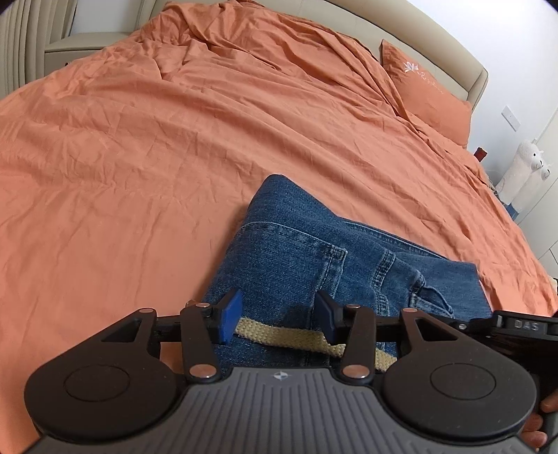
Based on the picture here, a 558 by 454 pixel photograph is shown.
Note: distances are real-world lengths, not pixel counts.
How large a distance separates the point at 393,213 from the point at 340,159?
137mm

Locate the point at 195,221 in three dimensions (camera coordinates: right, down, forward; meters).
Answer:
(-0.076, -0.008, 0.233)

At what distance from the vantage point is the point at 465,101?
1.193 meters

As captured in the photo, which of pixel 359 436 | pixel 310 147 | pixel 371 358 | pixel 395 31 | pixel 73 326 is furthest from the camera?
pixel 395 31

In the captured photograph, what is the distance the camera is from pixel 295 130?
1.506 ft

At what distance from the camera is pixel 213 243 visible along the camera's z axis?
0.224 metres

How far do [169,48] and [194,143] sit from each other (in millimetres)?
557

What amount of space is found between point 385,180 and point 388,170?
77 mm

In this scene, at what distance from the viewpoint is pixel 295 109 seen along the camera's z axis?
20.85 inches

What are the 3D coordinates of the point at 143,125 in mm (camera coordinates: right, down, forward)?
(-173, -136, 284)

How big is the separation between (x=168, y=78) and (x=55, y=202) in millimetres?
391

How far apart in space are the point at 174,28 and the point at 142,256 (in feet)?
3.082

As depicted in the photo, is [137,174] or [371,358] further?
[137,174]

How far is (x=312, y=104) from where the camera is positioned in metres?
0.589

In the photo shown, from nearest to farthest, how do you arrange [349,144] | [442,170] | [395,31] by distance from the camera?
[349,144] → [442,170] → [395,31]

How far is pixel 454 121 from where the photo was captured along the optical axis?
1088mm

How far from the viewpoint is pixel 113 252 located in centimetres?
17.7

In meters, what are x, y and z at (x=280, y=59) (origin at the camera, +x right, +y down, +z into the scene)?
(0.013, -0.563, 0.723)

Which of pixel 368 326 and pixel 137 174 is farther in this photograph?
pixel 137 174

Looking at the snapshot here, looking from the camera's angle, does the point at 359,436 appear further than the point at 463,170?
No

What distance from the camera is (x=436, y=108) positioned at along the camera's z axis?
40.81 inches

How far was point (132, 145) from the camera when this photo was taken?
0.259 metres

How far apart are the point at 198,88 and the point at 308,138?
0.784 ft
